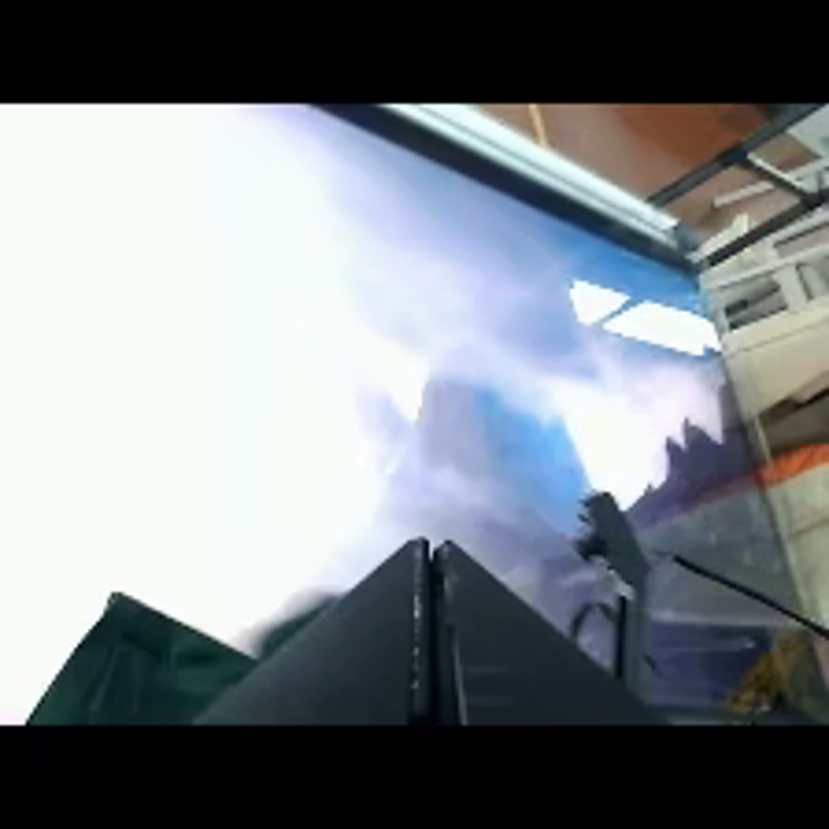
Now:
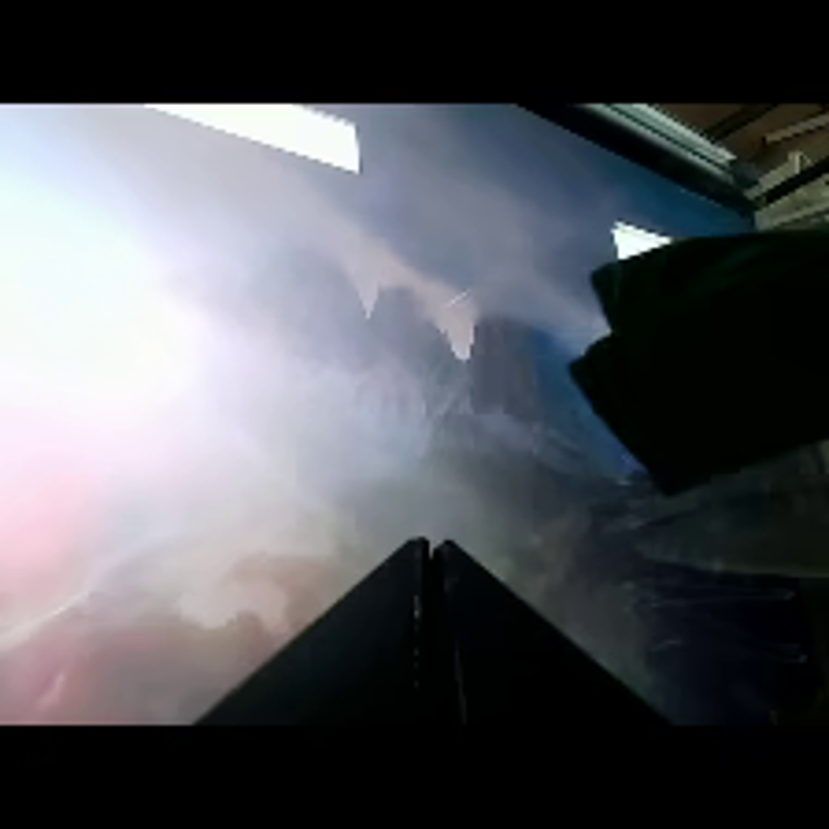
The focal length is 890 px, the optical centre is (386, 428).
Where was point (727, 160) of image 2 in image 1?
[670, 226]
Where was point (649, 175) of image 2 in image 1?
[593, 240]
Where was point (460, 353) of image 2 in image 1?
[408, 413]
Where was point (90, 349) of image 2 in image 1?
[42, 415]
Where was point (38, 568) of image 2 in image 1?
out of view
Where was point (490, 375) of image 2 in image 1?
[440, 434]
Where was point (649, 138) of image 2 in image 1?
[592, 205]
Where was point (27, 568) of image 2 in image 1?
out of view
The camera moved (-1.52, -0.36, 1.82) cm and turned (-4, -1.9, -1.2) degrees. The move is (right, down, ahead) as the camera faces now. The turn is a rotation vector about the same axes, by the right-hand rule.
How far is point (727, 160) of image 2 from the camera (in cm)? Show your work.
Match in image 1: (670, 226)
Lens distortion: small
Without the rotation = (670, 226) rotated by (4, 1.9, 1.2) degrees = (713, 163)
Parallax in x = 713 - 727 = -14 px
Pixels from centre = 713 - 386 = 327 px
Depth = (focal length * move right - pixels from centre * move ahead) / parallax = (890 * (-1.52) - 327 * 1.82) / (-14) = (-1352.8 - 595.14) / (-14) = -1947.94 / (-14) = 139.1 cm
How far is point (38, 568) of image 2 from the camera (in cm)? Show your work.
Match in image 1: out of view, so can't triangulate
Depth ≈ 50.0 cm
